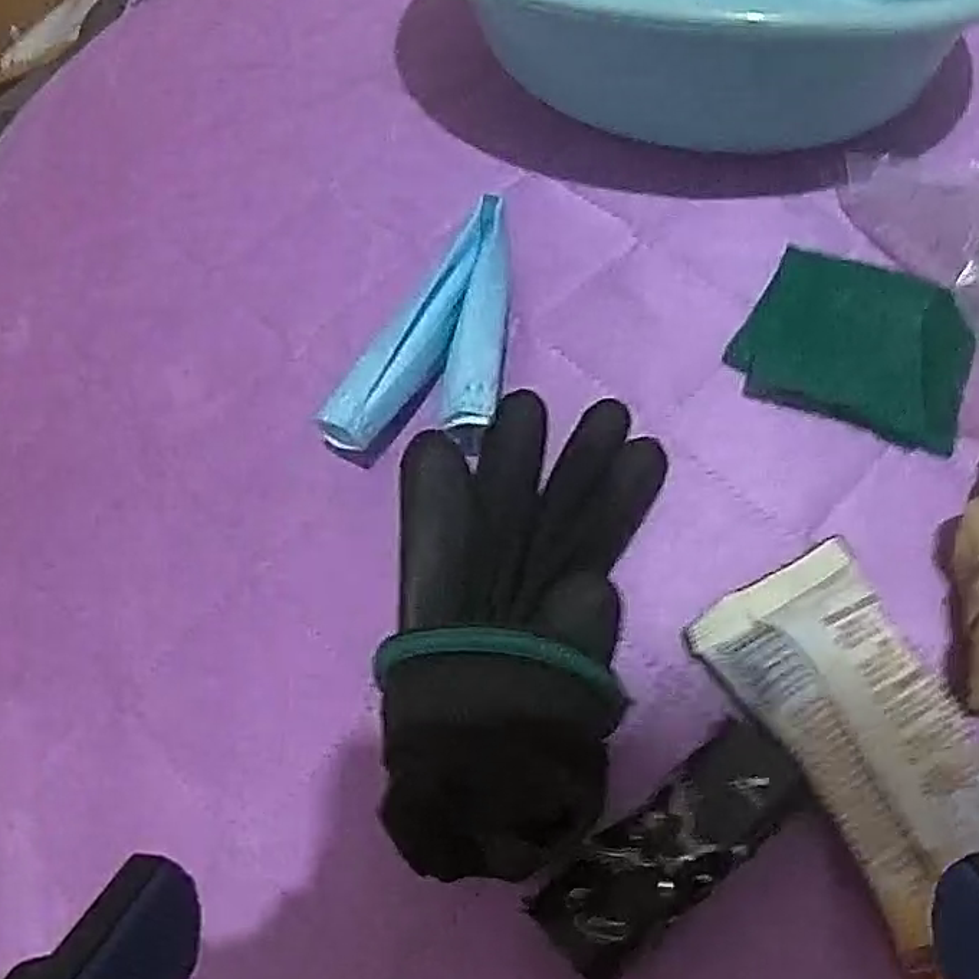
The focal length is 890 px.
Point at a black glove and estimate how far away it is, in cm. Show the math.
Position in the image: (505, 696)
Opposite edges: (398, 622), (612, 651)
Size in the image = √((612 − 398)² + (651 − 622)²) = 216 px
Real size ≈ 5.6 cm
Distance = focal length × real size / size in the image = 890 × 5.6 / 216 = 23.1 cm
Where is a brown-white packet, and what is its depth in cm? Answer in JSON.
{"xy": [808, 650], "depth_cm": 23.0}
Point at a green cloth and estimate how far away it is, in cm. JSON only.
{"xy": [841, 339], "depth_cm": 27.3}
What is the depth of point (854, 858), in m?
0.226
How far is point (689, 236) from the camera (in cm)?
30.8
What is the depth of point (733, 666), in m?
0.239
